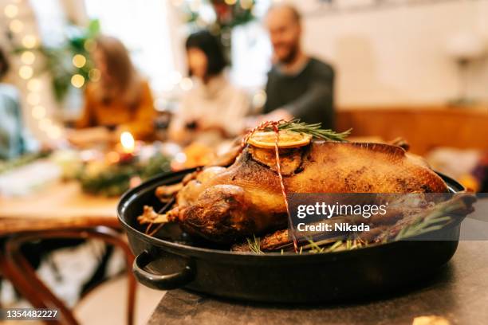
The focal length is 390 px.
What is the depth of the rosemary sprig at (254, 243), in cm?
58.5
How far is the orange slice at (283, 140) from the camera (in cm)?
61.9
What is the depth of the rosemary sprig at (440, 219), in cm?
50.2
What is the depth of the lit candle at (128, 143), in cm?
173.0
